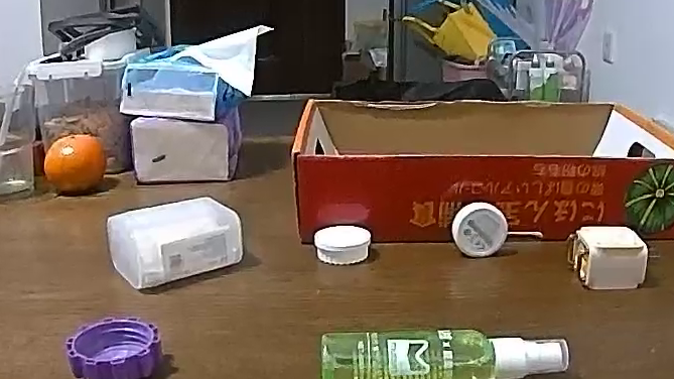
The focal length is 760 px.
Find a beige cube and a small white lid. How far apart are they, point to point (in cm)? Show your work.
Beige cube: pixel (610, 260), depth ≈ 50.8 cm
Small white lid: pixel (343, 242), depth ≈ 54.7 cm
Gap across the image ≈ 18.7 cm
Depth gap = 54.7 - 50.8 = 3.9 cm
Total distance = sqrt(gap across the image^2 + depth gap^2) = sqrt(18.7^2 + 3.9^2) = 19.1 cm
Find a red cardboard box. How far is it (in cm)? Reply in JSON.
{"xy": [497, 195], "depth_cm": 58.2}
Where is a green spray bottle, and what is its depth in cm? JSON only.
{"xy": [441, 366], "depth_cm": 37.9}
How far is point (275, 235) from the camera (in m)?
0.600
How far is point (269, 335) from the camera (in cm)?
45.0
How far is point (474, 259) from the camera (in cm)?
56.4
